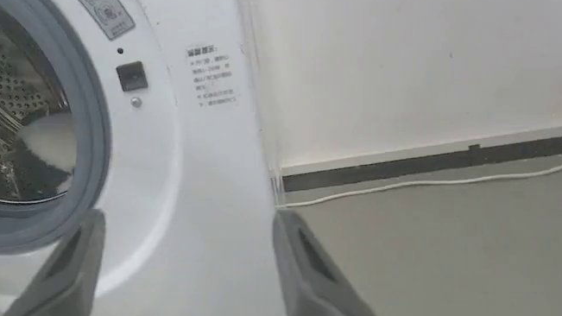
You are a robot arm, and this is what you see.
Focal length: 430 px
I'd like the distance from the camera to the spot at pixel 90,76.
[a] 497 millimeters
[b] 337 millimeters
[b]
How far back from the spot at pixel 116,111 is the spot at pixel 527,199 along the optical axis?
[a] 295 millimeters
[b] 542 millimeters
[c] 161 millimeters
[b]
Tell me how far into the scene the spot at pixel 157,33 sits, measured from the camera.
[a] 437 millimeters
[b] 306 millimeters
[b]
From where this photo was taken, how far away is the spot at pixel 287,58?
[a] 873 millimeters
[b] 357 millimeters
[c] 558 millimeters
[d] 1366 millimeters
[a]
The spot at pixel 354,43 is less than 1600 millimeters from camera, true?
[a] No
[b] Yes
[b]
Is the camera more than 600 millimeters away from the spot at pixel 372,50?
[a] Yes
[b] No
[a]
